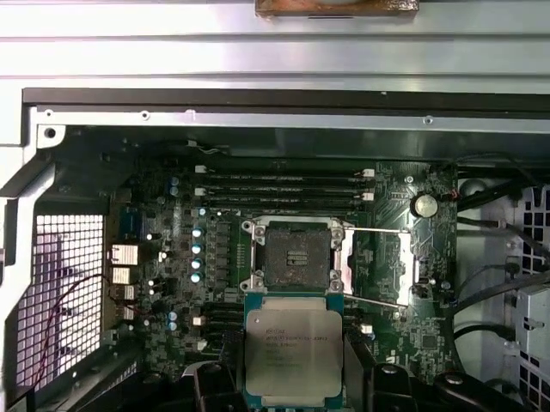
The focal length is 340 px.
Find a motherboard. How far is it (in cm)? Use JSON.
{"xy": [226, 231], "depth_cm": 31.2}
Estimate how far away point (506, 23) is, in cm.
32.5
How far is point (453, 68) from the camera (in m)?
0.329
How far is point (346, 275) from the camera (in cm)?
29.9
